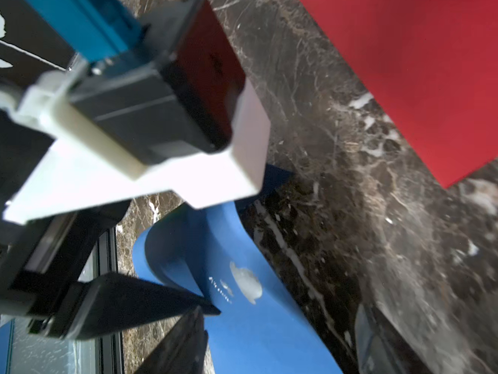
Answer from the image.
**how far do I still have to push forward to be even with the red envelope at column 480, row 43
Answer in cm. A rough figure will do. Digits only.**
7

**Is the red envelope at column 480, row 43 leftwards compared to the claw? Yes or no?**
no

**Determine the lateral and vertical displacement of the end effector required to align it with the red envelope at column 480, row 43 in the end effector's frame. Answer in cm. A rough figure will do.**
right: 10, up: 9

